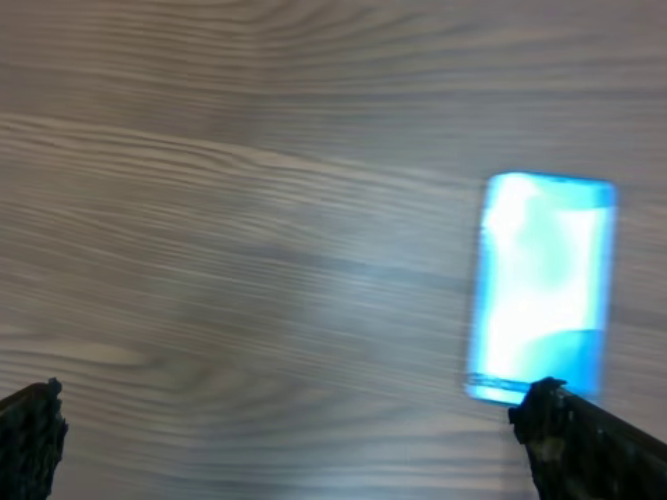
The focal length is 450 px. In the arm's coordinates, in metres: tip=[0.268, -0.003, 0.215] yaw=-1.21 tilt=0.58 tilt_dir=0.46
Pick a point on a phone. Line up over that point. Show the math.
Phone: pixel (549, 213)
Where the gripper would land: (296, 338)
Gap right in the picture ≈ 0.172 m
Gap up in the picture ≈ 0.088 m
Picture right, in the arm's axes = (cos(yaw), sin(yaw)) = (cos(-1.21), sin(-1.21)) = (0.353, -0.936)
Picture up, in the arm's axes = (-sin(yaw), cos(yaw)) = (0.936, 0.353)
Move = gap right × picture right + gap up × picture up = 0.172 × (0.353, -0.936) + 0.088 × (0.936, 0.353) = (0.143, -0.130) m
Goal = tip + move = (0.268, -0.003) + (0.143, -0.130) = (0.411, -0.133) m
Distance to move = √(0.143² + (-0.130)²) = 0.193 m
Lined up to begin with (within 0.02 m)? 0.193 ≥ 0.02, so no
